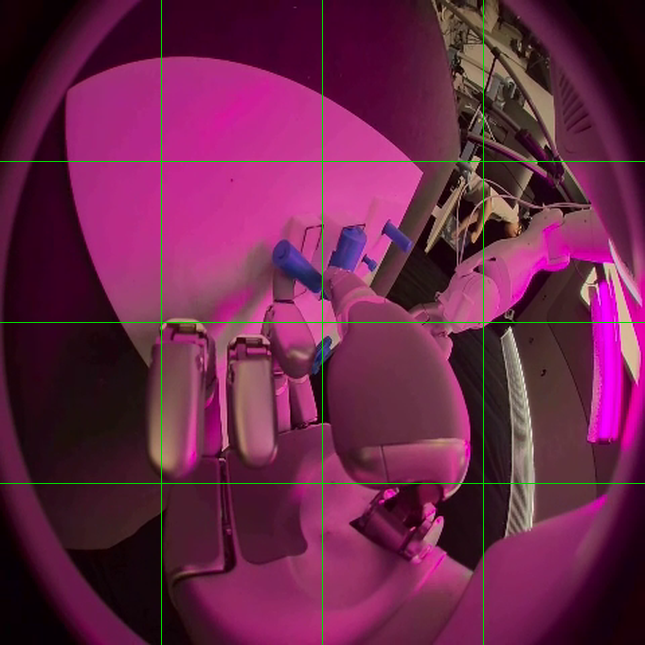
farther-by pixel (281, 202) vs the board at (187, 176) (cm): 4.6
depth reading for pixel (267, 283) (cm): 13.3
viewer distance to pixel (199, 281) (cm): 8.7
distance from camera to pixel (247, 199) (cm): 8.2
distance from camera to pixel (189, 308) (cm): 9.0
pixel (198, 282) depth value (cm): 8.7
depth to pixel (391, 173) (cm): 17.2
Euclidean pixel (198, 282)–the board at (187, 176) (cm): 4.7
